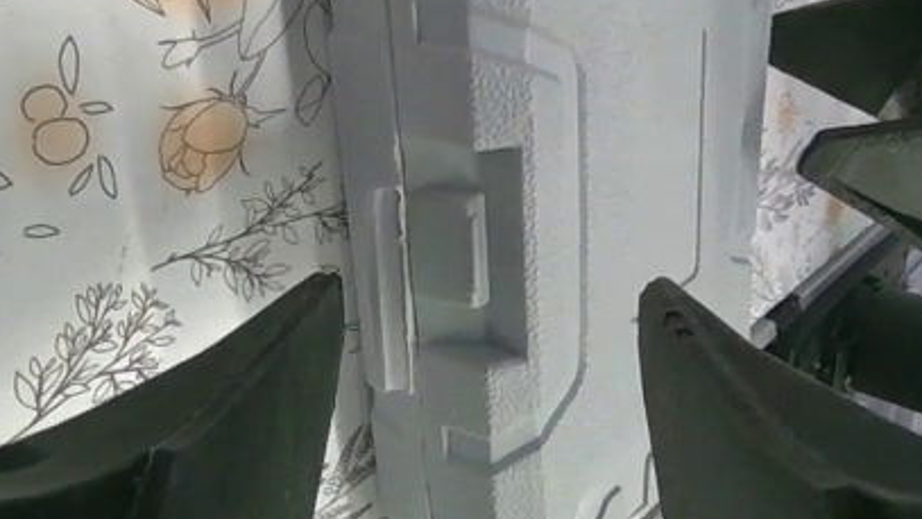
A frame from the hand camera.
Q: To get my fingers lined up with the small square latch block at (438, 254), which way and how far do I move sideways? No need to be exact.
A: It comes to 10 mm left.
Q: How far must I push the gripper forward so the fingertips line up with the small square latch block at (438, 254)? No need to be exact.
A: Looks like 18 mm.
